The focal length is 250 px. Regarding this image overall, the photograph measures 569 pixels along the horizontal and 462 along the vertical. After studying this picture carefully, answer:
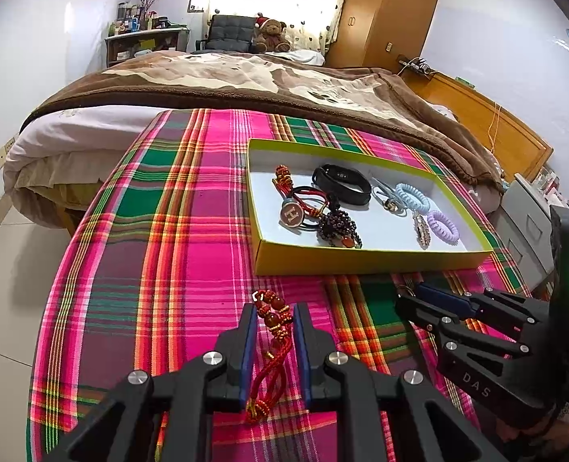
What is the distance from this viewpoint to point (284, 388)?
11.7cm

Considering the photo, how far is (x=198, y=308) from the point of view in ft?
0.461

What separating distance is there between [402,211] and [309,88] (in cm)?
90.3

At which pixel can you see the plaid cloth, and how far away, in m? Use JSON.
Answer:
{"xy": [181, 260], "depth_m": 0.161}

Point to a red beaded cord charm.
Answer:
(272, 348)

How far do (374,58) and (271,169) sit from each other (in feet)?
6.709

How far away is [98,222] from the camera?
16.1 centimetres

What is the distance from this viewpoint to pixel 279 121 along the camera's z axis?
380mm

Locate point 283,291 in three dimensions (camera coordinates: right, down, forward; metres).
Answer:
(0.000, 0.041, 0.164)

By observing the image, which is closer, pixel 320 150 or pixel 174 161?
pixel 174 161

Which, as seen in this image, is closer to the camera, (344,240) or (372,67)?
(344,240)

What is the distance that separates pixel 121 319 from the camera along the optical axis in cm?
11.9

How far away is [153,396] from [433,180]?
1.301ft

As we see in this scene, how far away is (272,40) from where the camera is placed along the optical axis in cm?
189.4

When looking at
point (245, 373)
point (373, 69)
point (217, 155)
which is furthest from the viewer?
point (373, 69)

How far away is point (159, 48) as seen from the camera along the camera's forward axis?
163.0 centimetres

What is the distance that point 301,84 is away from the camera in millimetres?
966

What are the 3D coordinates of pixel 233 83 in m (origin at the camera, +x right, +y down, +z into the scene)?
(-0.165, -0.505, 0.727)

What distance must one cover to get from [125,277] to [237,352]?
0.357 feet
